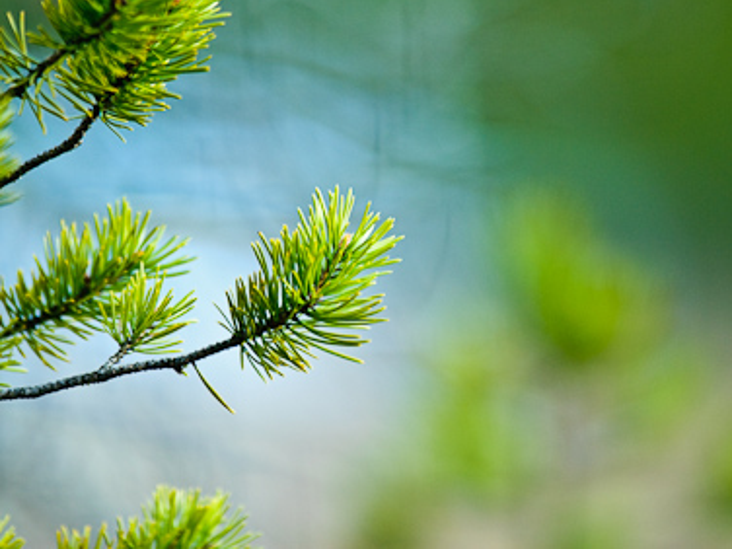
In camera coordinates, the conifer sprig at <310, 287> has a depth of 71.9 cm.
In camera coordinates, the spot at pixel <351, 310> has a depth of 73.2 cm.
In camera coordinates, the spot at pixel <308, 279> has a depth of 71.8 cm.
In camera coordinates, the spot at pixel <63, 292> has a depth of 71.5 cm.
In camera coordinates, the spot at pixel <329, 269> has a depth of 72.2 cm.
